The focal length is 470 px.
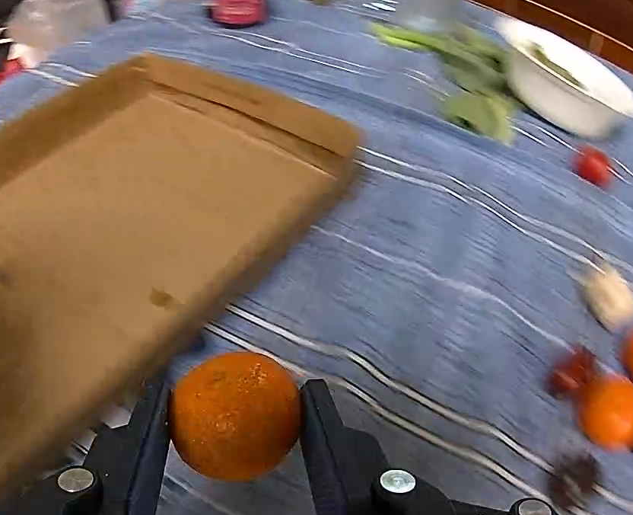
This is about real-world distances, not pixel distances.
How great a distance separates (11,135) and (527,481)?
36.9 cm

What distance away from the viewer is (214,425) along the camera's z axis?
0.325 ft

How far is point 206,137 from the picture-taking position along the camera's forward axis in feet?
1.026

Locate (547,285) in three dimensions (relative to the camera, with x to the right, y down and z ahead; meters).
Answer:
(0.137, 0.015, 0.252)

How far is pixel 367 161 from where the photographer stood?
310 millimetres

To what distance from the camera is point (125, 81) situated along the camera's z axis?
32.8 centimetres

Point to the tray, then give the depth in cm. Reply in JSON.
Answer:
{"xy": [86, 216], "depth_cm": 25.3}

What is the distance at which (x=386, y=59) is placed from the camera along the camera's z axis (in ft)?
1.380

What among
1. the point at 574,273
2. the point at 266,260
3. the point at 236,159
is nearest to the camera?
the point at 266,260

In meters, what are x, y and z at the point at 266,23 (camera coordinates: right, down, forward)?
(-0.046, -0.256, 0.465)

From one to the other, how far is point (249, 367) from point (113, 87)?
299 millimetres

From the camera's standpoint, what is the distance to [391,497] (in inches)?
2.83

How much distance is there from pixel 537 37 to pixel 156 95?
1.230 feet

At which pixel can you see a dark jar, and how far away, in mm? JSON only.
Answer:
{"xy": [236, 3], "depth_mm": 434}

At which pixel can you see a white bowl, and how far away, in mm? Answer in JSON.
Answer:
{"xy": [569, 87], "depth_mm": 322}

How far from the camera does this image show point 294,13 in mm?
491

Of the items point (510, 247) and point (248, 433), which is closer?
point (248, 433)

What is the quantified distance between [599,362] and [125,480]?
9.64 inches

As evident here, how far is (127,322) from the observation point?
0.688ft

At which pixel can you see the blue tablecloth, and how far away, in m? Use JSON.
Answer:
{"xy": [428, 262], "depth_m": 0.255}

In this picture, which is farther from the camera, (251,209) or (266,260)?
(251,209)
